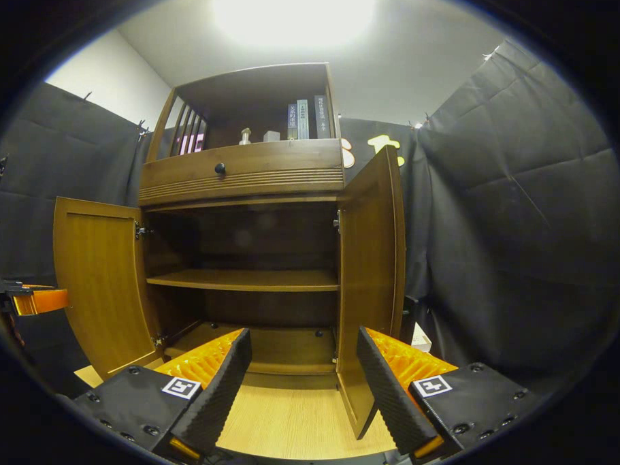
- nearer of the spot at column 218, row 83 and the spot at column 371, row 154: The spot at column 218, row 83.
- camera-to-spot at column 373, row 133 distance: 128 centimetres.
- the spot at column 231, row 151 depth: 50 centimetres.
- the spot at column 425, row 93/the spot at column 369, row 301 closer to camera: The spot at column 369, row 301.
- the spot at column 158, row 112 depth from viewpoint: 120 centimetres.
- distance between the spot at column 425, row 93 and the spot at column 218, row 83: 145 centimetres.
